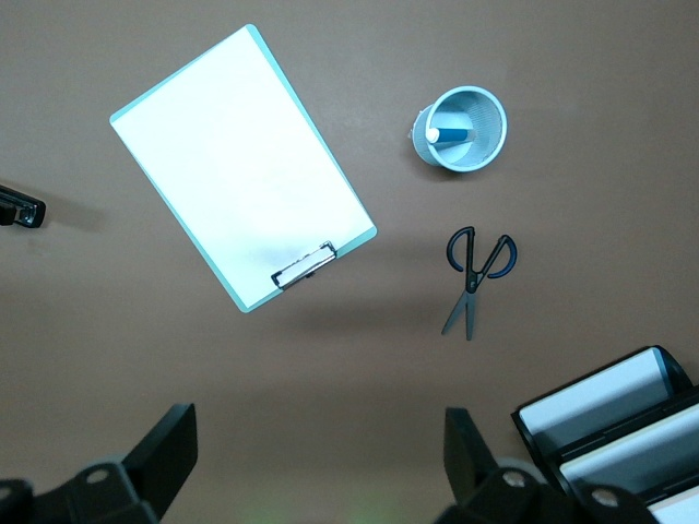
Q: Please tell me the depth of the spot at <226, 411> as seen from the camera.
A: It's about 0.627 m away.
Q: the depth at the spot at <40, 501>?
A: Roughly 0.104 m.
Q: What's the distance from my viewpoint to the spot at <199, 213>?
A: Close to 0.565 m.
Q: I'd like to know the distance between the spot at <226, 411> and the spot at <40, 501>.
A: Approximately 0.559 m.
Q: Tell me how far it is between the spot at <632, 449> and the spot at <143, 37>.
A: 0.794 m or so.
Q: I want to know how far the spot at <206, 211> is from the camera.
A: About 0.564 m from the camera.
